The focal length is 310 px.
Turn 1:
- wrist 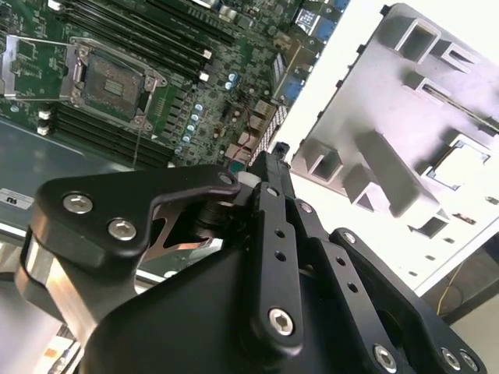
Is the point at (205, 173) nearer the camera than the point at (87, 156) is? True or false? true
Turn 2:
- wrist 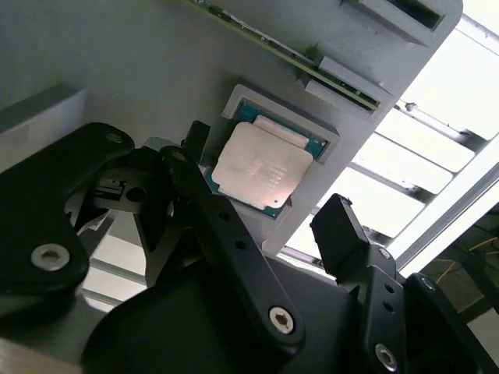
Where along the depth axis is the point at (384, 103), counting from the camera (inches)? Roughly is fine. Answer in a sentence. It's 6 inches away.
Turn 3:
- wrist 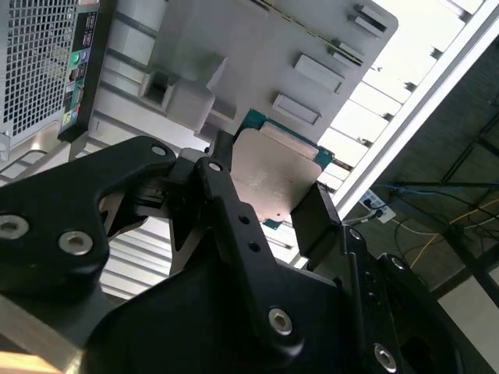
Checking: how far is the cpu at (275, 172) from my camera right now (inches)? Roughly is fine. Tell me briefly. Somewhere near 6 inches.
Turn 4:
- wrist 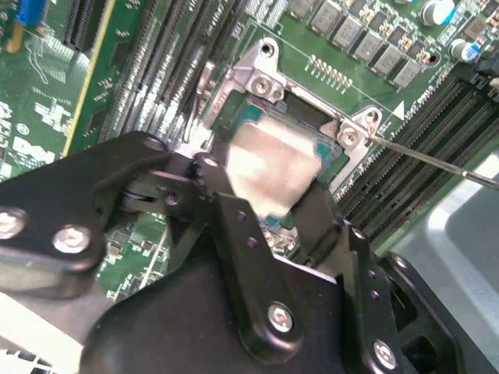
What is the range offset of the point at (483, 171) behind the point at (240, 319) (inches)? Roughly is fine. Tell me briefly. 4 inches.
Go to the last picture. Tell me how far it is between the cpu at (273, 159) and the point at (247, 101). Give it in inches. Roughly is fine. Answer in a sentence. My estimate is 1 inch.
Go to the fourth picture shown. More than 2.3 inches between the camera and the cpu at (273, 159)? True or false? true
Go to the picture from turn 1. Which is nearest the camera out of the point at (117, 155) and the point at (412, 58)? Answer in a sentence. The point at (412, 58) is nearer the lens.
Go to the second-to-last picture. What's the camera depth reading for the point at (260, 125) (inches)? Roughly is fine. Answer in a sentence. I'd estimate 5 inches.
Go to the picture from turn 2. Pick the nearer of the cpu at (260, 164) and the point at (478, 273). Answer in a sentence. The cpu at (260, 164) is closest.
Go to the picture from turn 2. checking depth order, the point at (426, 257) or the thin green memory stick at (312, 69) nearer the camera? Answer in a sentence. The thin green memory stick at (312, 69) is nearer.
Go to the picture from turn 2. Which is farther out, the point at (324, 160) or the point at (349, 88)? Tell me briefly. Farther: the point at (324, 160)
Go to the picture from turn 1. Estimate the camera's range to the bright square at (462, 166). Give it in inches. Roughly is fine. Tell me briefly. Around 14 inches.
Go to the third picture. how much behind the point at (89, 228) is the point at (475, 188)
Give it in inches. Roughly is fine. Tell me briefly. Around 50 inches, I think.
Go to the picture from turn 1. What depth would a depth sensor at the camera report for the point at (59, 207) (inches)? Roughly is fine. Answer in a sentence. The point at (59, 207) sits about 3 inches away.
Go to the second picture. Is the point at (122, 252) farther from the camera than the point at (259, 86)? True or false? true
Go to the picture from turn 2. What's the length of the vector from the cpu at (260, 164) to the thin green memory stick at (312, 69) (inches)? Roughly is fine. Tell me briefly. About 2 inches apart.
